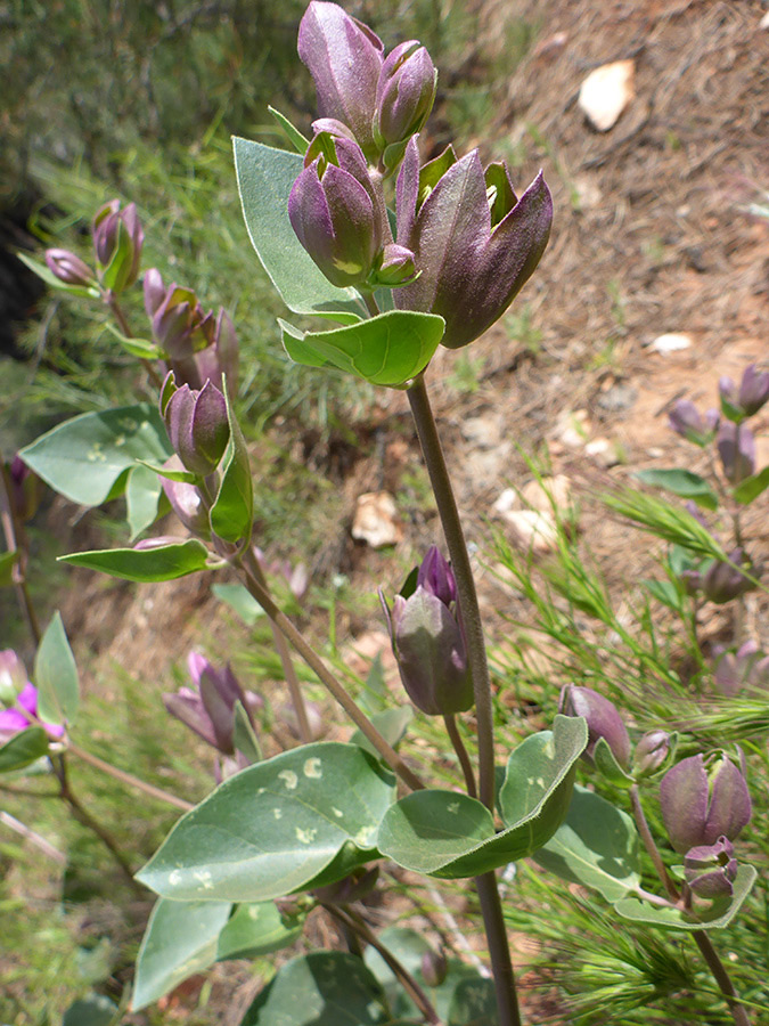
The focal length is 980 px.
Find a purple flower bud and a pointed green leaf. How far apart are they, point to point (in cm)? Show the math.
Purple flower bud: at (467, 238), depth ~ 16.0 cm
Pointed green leaf: at (276, 827), depth ~ 19.6 cm
Offset in the image plane ~ 11.3 cm
Depth offset = 19.6 - 16.0 = 3.6 cm
Total distance = sqrt(offset in the image plane**2 + depth offset**2) = sqrt(11.3**2 + 3.6**2) = 11.9 cm
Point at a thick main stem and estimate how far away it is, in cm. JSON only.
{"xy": [463, 585], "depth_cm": 18.2}
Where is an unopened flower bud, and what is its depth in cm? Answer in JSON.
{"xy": [431, 642], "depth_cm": 19.4}
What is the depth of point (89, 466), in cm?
27.4
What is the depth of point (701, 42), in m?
0.59
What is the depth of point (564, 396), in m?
0.55
